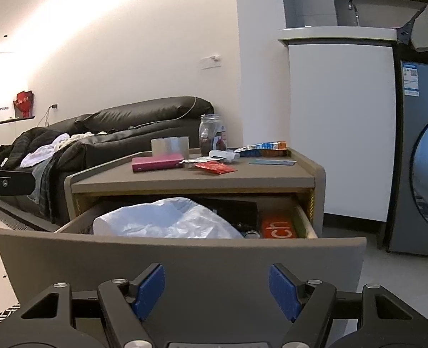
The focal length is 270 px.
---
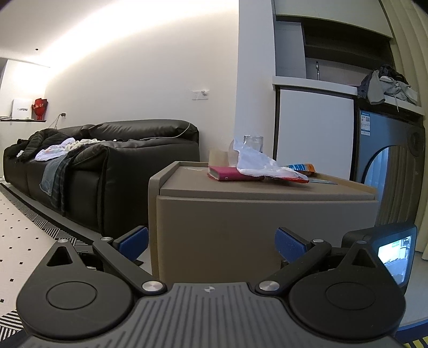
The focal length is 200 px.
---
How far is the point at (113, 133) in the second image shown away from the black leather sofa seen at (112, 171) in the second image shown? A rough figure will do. about 45 inches
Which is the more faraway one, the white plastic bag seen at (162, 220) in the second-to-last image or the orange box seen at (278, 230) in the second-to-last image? the orange box
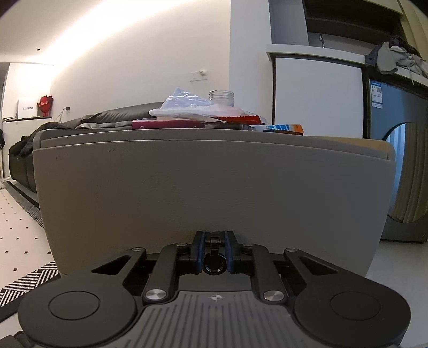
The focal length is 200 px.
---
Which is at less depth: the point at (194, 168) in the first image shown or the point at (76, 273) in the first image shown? the point at (76, 273) in the first image shown
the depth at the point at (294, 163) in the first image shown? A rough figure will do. about 20 inches
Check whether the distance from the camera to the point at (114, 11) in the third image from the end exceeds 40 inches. yes
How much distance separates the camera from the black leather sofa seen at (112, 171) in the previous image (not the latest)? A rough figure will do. about 31 inches
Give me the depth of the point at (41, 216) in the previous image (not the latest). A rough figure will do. about 40 inches
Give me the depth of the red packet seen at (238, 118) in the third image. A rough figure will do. about 8 inches
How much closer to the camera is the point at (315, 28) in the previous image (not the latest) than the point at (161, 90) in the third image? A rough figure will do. 22 inches
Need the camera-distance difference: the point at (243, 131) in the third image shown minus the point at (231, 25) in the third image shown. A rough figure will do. about -29 inches
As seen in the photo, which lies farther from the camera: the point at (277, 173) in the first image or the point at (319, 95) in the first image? the point at (319, 95) in the first image
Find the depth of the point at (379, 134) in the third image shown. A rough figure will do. about 26 inches
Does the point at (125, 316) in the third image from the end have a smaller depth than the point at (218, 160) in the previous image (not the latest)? yes
